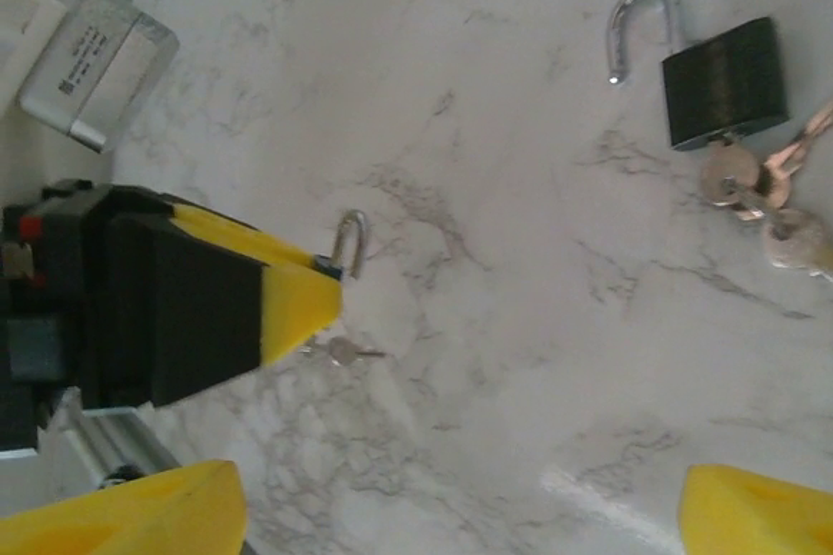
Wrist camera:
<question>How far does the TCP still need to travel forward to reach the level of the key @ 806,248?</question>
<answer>about 7.2 cm</answer>
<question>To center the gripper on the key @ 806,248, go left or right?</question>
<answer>right</answer>
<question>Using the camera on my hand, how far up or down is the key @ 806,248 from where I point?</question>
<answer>up: 1.5 cm</answer>
